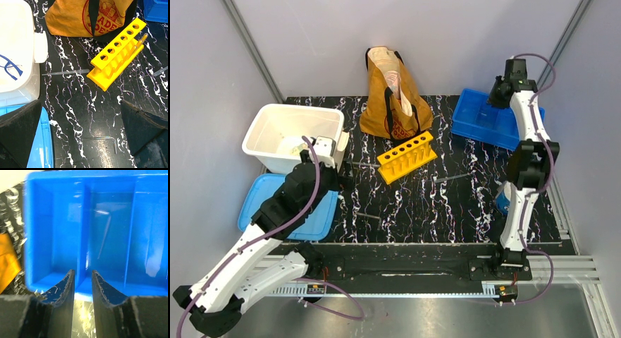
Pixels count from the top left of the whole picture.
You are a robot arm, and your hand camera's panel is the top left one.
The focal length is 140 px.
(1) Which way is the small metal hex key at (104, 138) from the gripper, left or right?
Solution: Right.
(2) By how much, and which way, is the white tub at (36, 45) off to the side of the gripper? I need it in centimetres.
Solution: 10.1 cm left.
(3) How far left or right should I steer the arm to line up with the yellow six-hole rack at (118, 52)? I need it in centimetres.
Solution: 10.2 cm right.
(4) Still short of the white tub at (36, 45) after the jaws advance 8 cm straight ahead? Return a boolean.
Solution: True
